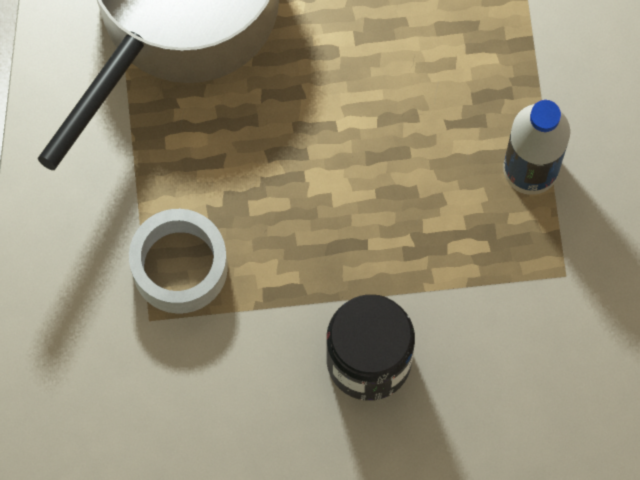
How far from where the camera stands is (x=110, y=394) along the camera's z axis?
2.655 m

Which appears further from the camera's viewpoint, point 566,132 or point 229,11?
point 229,11

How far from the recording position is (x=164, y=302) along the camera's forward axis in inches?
103.83

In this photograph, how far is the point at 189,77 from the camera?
2724mm

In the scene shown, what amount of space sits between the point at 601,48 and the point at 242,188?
0.417 m

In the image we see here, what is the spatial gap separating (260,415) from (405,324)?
0.203m

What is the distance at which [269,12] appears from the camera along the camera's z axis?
2.684 m

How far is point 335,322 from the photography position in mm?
2550

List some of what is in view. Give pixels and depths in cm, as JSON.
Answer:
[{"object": "bottle", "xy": [536, 147], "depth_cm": 257.1}]

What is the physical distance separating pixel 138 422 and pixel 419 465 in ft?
0.967

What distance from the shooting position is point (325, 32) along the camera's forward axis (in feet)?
9.048

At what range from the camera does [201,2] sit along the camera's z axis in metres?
2.763

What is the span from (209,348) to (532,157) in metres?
0.394

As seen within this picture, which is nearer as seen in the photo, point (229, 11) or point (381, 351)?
point (381, 351)

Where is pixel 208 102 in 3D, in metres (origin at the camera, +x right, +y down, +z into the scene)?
(-0.120, -0.148, 2.737)

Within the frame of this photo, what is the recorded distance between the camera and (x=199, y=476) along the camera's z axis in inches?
103.65

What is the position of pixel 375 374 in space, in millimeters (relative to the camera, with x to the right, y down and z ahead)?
(55, 134, 2539)
